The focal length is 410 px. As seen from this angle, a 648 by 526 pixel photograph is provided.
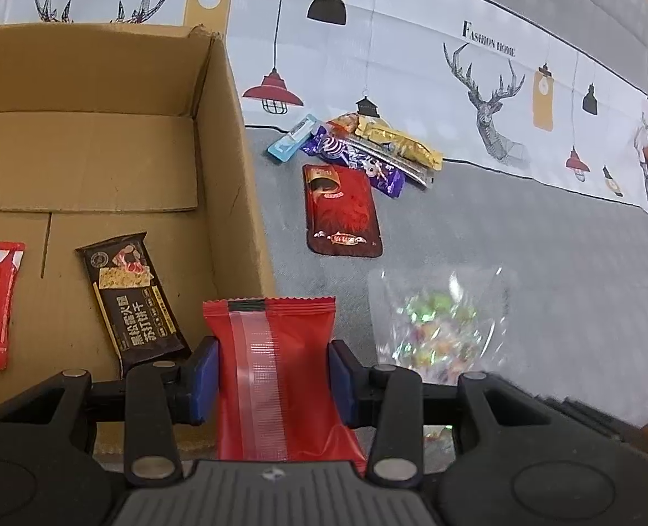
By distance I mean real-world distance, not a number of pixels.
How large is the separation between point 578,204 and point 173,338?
0.713 metres

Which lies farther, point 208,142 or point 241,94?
point 241,94

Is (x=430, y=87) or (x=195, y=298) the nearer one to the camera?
(x=195, y=298)

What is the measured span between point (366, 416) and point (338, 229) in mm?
324

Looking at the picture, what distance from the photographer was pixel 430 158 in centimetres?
50.9

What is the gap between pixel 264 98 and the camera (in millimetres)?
495

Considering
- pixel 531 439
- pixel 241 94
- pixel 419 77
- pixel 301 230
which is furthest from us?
pixel 419 77

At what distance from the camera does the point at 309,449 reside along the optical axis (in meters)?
0.129

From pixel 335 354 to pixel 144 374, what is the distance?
0.206 ft

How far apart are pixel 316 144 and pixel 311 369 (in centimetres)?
36.9

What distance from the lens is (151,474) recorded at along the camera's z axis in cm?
5.6

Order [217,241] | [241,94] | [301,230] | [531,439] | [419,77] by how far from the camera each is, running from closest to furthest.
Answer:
[531,439], [217,241], [301,230], [241,94], [419,77]

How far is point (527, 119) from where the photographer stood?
26.37 inches

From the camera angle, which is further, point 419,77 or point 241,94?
point 419,77

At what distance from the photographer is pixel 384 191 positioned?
47.4cm

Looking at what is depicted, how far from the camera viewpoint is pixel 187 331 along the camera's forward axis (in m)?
0.280

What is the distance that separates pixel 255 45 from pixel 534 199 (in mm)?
480

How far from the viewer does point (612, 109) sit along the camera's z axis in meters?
0.737

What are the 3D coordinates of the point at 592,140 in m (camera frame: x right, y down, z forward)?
(0.596, -0.256, 0.736)

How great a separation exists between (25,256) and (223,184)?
16.9cm

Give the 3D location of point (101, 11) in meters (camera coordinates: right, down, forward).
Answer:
(-0.287, -0.335, 0.414)

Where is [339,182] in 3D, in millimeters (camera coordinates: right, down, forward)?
(18, -88, 445)

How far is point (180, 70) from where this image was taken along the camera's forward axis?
1.133ft
